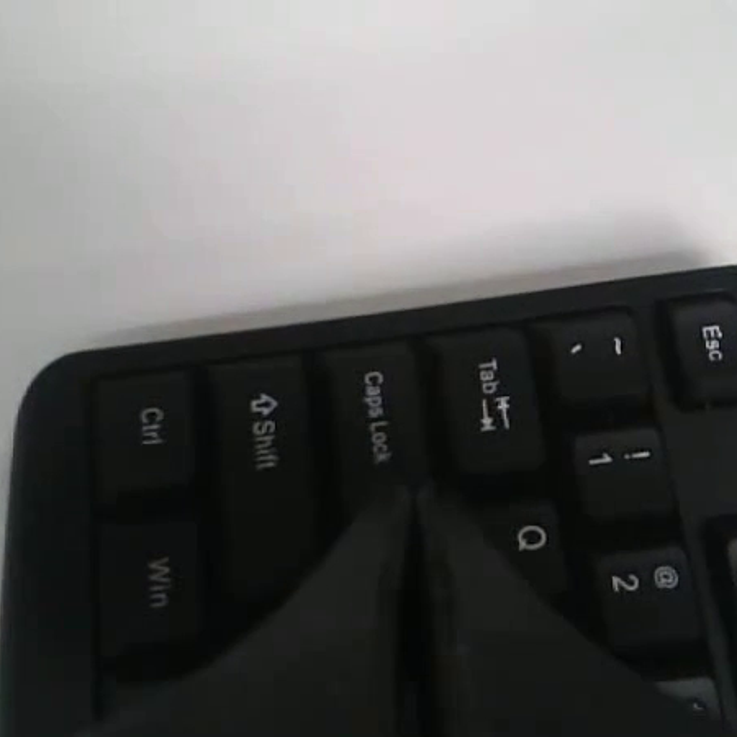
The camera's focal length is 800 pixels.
left/right + up/down from the gripper's centerline to the keyboard at [618, 461]

Correction is 3.4 centimeters right and 1.1 centimeters up.

How far does the TCP still need to travel forward to reach the level of the keyboard at [618, 461]?

Still 1.9 centimeters.

